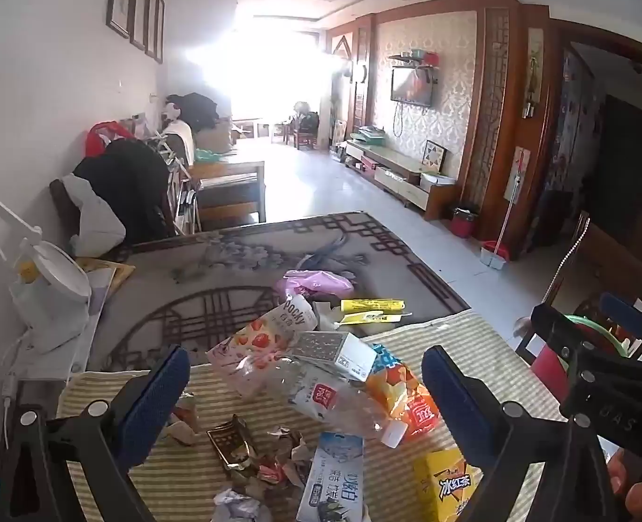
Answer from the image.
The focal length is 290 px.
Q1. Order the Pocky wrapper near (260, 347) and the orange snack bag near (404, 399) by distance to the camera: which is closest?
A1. orange snack bag

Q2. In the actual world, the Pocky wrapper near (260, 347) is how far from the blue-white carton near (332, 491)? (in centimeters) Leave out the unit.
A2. 21.6

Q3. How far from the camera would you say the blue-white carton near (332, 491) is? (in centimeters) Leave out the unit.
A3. 17.8

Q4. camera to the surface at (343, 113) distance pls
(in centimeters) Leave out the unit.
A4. 434.2

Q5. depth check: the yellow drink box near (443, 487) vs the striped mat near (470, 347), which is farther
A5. striped mat

